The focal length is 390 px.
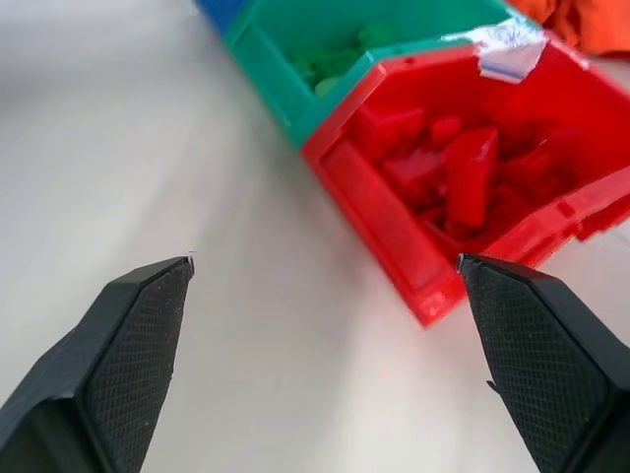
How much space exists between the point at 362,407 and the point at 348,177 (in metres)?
0.12

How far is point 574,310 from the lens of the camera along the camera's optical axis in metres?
0.07

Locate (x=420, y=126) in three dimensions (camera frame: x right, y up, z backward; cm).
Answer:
(6.1, 6.0, -21.5)

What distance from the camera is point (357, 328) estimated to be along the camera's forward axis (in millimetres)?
206

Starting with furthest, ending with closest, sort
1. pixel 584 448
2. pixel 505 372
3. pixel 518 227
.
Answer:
pixel 518 227
pixel 505 372
pixel 584 448

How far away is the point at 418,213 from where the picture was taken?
20.8cm

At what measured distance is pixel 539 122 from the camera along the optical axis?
0.26 m

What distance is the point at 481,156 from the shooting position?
19.1 cm

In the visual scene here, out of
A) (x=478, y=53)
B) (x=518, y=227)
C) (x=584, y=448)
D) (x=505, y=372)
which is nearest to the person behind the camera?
(x=584, y=448)

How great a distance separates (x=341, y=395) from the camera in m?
0.19

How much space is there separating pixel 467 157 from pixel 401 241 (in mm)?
52

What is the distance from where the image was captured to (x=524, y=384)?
7.4 cm

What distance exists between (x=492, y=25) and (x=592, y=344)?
282 millimetres

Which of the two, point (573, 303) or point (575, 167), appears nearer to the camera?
point (573, 303)

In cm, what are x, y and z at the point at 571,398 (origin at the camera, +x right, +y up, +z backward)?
(4.2, -2.6, -6.2)

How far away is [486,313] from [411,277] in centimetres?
10.0

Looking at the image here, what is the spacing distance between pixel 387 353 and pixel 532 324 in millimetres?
136

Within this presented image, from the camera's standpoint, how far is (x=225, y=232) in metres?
0.23

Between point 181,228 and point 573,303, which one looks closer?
point 573,303

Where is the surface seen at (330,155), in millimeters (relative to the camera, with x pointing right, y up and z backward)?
(11, 45, -220)

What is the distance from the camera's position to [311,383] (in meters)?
0.19

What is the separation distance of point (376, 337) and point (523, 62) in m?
0.20

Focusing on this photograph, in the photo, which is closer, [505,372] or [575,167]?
[505,372]
